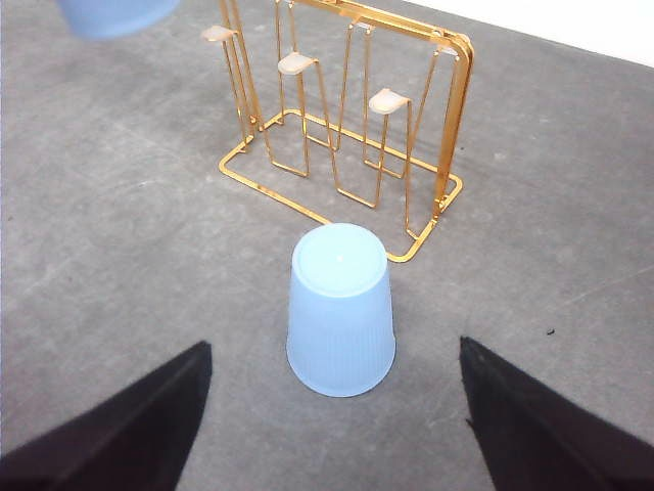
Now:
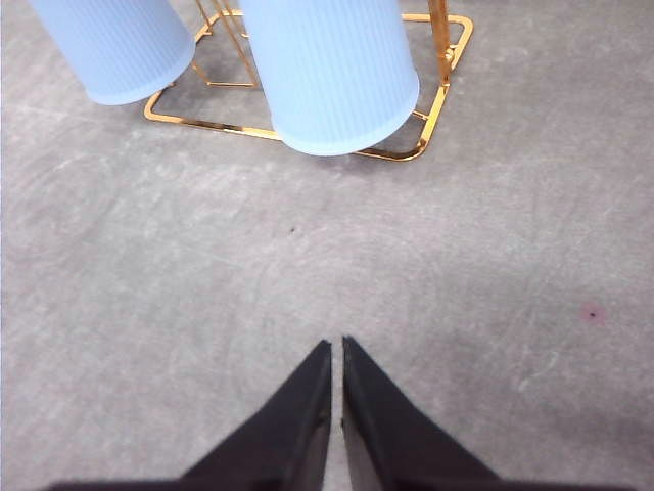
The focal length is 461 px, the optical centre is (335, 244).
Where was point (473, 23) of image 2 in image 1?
[463, 184]
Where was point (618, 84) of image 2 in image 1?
[540, 257]
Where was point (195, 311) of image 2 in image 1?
[229, 320]
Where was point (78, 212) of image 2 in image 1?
[153, 223]
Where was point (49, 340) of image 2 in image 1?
[115, 309]
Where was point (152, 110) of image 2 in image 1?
[225, 166]
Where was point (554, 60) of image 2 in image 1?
[506, 228]
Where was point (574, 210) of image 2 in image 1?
[491, 328]
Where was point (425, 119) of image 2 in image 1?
[415, 239]
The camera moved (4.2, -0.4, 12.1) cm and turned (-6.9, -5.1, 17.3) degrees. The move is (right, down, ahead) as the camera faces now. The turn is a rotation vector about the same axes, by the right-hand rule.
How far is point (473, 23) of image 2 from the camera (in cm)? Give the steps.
In image 1: (463, 184)
Lens distortion: small
Corrected for the turn = (463, 184) rotated by (6.9, 5.1, -17.3) degrees = (478, 80)
Parallax in y = 80 − 23 = 57 px
Pixels from centre = 80 − 244 = -164 px
Depth = (focal length × move down − pixels from centre × move ahead) ÷ parallax = (461 × (-0.4) − (-164) × 12.1) ÷ 57 = (-184.4 − (-1984.4)) ÷ 57 = 1800 ÷ 57 = 31.6 cm
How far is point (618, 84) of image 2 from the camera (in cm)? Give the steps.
In image 1: (540, 257)
Lens distortion: small
Corrected for the turn = (540, 257) rotated by (6.9, 5.1, -17.3) degrees = (579, 130)
Parallax in y = 130 − 84 = 46 px
Pixels from centre = 130 − 244 = -114 px
Depth = (focal length × move down − pixels from centre × move ahead) ÷ parallax = (461 × (-0.4) − (-114) × 12.1) ÷ 46 = (-184.4 − (-1379.4)) ÷ 46 = 1195 ÷ 46 = 26.0 cm
